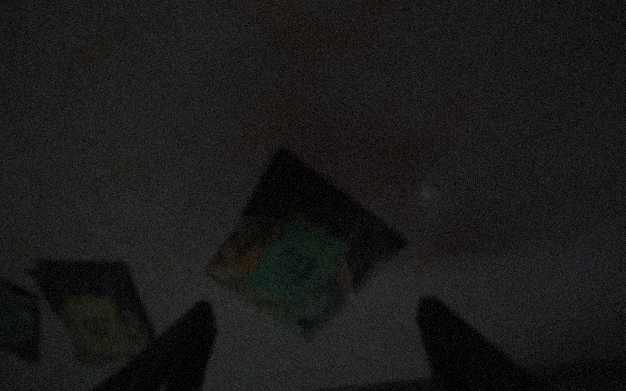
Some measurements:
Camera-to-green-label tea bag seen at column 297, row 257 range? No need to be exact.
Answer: 13 cm
